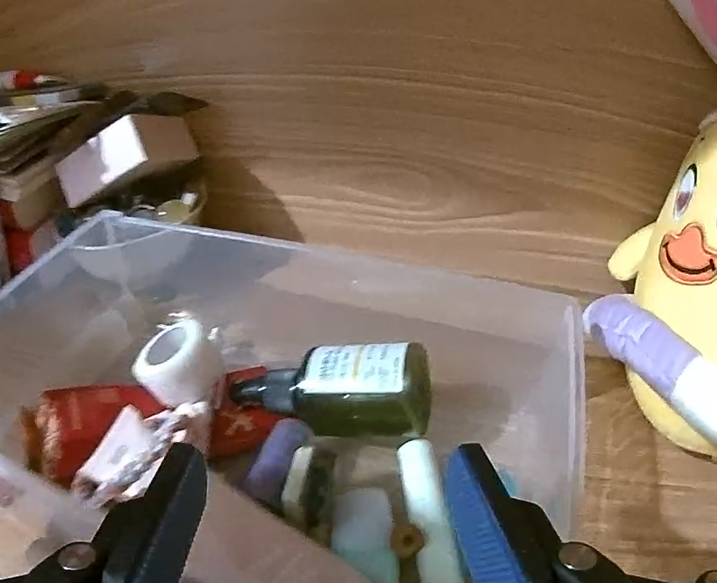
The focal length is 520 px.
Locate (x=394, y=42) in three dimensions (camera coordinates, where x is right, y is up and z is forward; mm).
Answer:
(23, 152, 289)

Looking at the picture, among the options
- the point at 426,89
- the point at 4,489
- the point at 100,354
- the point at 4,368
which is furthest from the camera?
the point at 426,89

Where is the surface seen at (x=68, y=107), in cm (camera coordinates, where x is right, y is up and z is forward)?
(-19.2, 12.8, 29.3)

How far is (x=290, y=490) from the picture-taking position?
0.179 meters

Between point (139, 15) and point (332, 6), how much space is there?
142 mm

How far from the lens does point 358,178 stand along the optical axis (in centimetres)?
34.5

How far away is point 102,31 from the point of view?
317 millimetres

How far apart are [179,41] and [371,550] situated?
33.0 cm

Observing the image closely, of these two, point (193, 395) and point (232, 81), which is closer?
point (193, 395)

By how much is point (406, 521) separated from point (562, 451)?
0.245ft

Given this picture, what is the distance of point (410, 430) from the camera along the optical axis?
214 mm

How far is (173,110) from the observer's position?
323 millimetres

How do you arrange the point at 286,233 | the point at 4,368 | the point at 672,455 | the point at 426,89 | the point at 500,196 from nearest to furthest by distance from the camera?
the point at 4,368, the point at 672,455, the point at 426,89, the point at 500,196, the point at 286,233

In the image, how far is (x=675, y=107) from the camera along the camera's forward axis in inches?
10.24

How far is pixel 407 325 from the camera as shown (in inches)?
9.96

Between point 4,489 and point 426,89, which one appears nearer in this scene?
point 4,489

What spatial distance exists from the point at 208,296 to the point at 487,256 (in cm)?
18.9

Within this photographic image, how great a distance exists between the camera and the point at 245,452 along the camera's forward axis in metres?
0.233

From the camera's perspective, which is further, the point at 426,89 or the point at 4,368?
the point at 426,89

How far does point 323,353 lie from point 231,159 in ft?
0.641

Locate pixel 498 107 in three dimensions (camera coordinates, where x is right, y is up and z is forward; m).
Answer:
(0.086, 0.113, 0.296)

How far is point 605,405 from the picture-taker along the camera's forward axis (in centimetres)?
26.3

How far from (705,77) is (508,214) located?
0.165 meters
